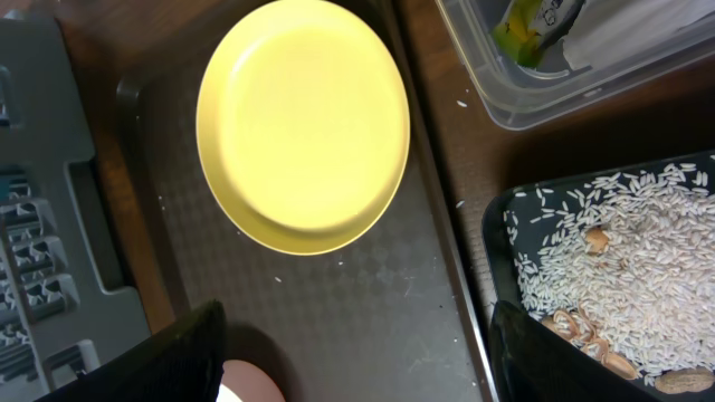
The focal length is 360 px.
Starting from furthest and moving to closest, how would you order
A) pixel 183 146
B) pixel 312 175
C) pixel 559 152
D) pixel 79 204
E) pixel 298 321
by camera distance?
pixel 79 204, pixel 183 146, pixel 298 321, pixel 312 175, pixel 559 152

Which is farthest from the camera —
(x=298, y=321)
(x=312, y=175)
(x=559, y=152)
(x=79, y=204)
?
(x=79, y=204)

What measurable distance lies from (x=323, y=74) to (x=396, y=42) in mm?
58

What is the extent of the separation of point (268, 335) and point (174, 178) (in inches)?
6.93

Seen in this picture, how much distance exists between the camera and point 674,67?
184mm

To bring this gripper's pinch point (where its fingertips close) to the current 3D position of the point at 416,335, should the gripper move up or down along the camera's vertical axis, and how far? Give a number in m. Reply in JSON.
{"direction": "down", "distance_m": 0.066}

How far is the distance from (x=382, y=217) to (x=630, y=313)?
15.9 centimetres

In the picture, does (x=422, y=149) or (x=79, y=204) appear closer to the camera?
(x=422, y=149)

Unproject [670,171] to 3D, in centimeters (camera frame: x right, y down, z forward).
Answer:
(16.8, -1.5, 19.0)

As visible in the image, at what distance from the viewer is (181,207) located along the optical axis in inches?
13.96

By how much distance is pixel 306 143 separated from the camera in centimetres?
28.1

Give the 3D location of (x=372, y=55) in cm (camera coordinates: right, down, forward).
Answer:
(1.2, -9.6, 24.2)

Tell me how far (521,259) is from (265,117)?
216mm

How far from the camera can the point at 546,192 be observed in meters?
0.22

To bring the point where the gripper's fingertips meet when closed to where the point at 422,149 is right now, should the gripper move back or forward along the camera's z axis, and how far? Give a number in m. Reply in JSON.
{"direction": "forward", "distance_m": 0.149}

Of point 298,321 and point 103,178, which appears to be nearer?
point 298,321

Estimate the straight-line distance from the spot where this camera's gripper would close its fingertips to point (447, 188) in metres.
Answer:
0.17

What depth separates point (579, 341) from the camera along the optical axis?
8.63 inches

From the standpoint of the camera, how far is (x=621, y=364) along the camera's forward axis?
211 mm

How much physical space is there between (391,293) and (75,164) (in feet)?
1.20

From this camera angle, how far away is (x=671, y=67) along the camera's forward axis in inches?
7.25

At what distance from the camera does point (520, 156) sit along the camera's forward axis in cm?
22.3

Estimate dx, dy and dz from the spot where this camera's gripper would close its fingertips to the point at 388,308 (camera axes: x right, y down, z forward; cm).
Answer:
(2.6, 4.8, 18.0)

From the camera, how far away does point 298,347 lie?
31.9 cm

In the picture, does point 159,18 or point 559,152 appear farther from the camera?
point 159,18

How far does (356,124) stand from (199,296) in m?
0.24

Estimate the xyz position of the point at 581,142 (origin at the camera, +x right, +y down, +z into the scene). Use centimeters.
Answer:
(13.2, -3.3, 20.8)
